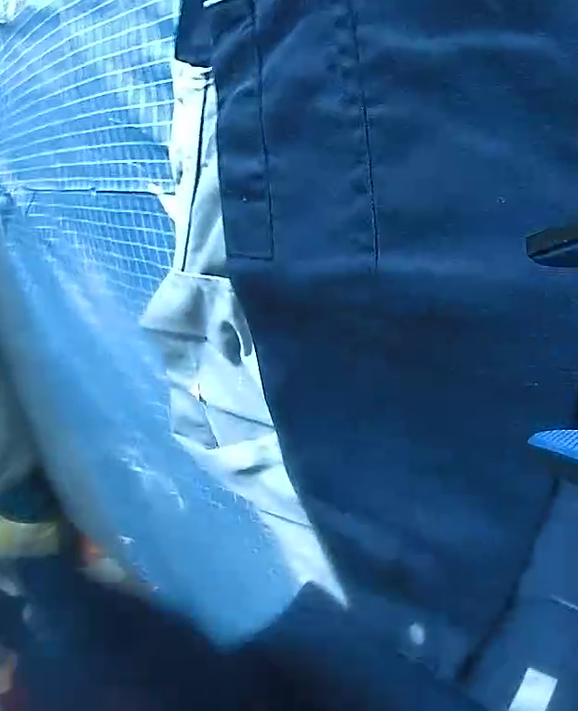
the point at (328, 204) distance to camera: 24.3 cm
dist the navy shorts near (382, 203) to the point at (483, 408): 9.6 cm
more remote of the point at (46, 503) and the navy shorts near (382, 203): The point at (46, 503)
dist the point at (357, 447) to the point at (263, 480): 12.5 cm
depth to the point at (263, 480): 41.0 cm
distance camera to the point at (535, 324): 19.4 cm
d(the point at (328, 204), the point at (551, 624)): 25.1 cm
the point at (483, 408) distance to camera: 23.1 cm
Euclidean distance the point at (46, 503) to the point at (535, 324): 132.7 cm
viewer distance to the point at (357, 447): 30.6 cm
